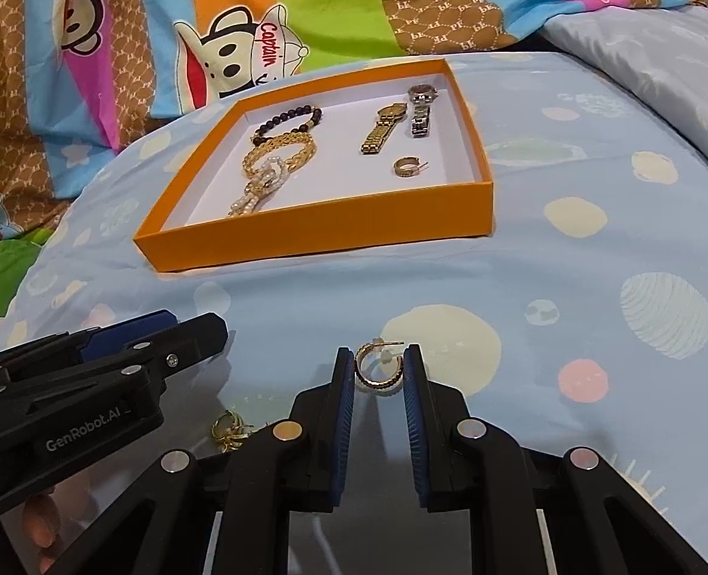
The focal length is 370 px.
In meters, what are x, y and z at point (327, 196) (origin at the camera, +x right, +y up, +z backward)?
(-0.017, 0.057, -0.226)

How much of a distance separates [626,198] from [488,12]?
34.1 centimetres

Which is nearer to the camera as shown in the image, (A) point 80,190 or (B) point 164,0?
(B) point 164,0

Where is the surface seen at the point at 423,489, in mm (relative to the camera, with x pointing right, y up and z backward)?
(14, -44, -70)

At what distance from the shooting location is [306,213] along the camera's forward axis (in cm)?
17.2

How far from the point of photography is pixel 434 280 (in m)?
0.162

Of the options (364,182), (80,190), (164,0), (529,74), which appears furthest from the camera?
(80,190)

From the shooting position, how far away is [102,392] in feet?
0.266

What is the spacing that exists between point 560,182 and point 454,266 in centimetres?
9.0

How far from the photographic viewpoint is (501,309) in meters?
0.144

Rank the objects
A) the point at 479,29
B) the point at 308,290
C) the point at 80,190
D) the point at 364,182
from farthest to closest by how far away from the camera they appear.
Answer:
the point at 80,190
the point at 479,29
the point at 364,182
the point at 308,290

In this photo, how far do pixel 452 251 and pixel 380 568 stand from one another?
0.453 feet

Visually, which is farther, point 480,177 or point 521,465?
point 480,177

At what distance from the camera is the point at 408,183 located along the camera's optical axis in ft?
0.703

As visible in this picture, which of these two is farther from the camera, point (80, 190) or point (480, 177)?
point (80, 190)

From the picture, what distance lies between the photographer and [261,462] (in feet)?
0.228

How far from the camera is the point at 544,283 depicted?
0.145 m

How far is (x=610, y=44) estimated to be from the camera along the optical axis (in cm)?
24.3

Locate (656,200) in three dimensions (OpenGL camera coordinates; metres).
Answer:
(0.172, 0.048, -0.154)

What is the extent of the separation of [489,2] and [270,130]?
332 millimetres

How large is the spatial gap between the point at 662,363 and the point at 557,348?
4.8cm

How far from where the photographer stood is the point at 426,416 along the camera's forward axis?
0.085 m

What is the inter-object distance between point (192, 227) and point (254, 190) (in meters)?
0.061
